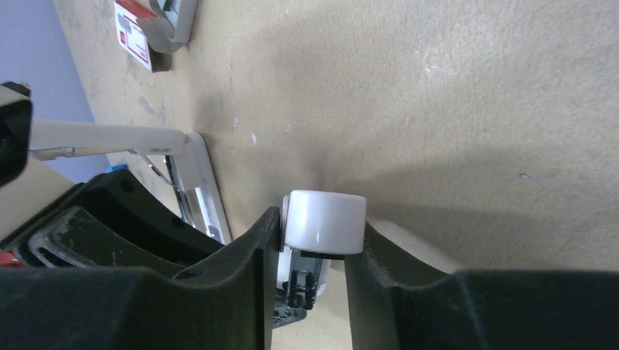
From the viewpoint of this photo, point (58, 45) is 56.0 centimeters away.
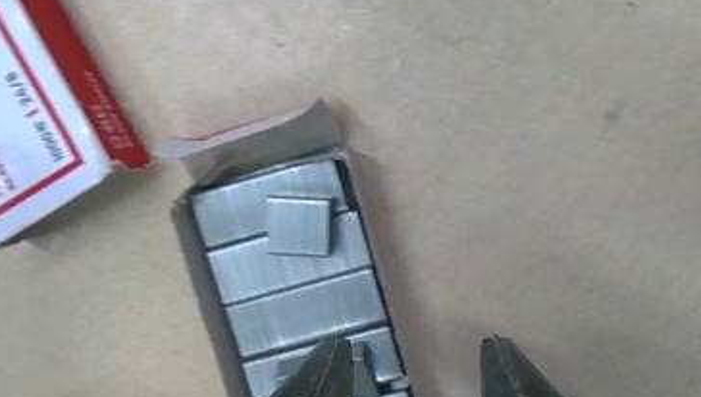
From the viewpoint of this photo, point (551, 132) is 17.6 centimeters away.
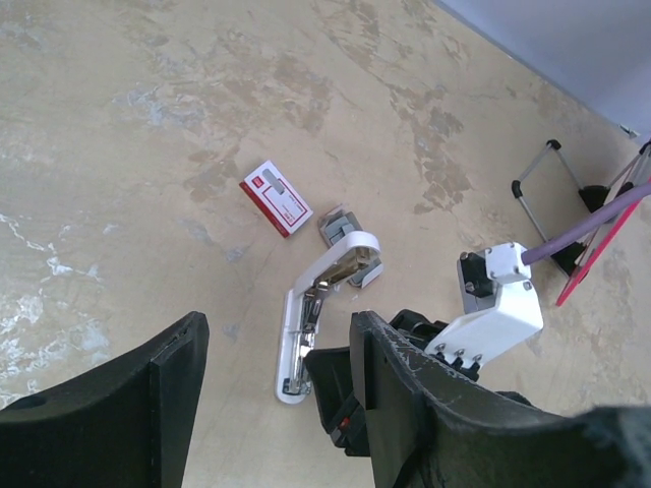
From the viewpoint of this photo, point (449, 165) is 57.7 centimeters away.
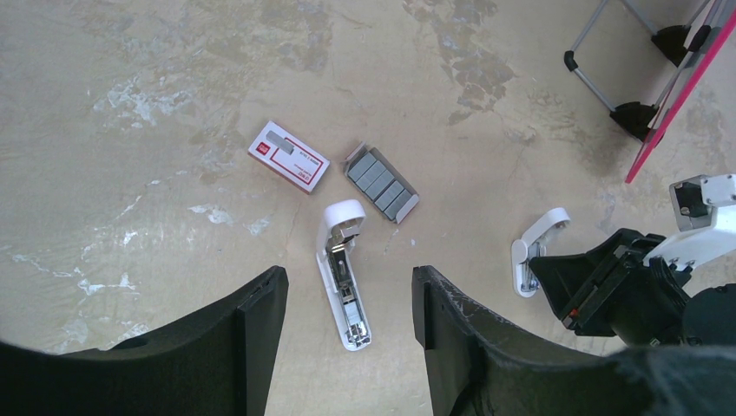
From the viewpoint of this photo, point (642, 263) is 28.5 centimeters away.
